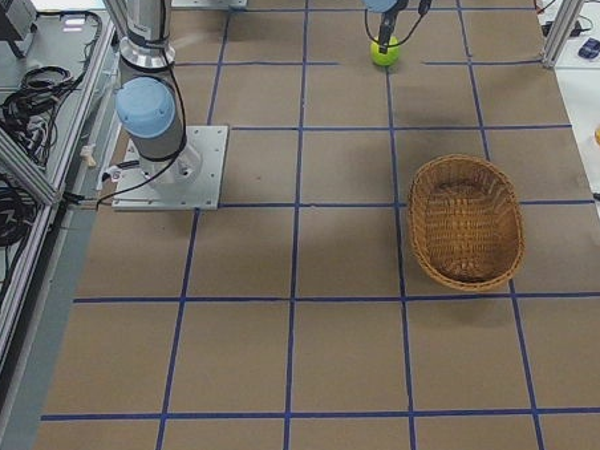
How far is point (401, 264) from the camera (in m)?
1.100
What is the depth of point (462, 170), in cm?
118.3
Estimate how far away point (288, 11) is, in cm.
152.6
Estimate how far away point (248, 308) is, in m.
1.053
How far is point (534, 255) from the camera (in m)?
1.111
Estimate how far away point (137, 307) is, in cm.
105.5
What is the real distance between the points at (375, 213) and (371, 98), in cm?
36.8
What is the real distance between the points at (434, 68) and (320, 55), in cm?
33.5
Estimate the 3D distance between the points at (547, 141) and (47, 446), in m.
1.303
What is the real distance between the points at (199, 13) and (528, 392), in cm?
139.4
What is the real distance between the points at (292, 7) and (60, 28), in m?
1.592
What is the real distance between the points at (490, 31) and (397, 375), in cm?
108.5
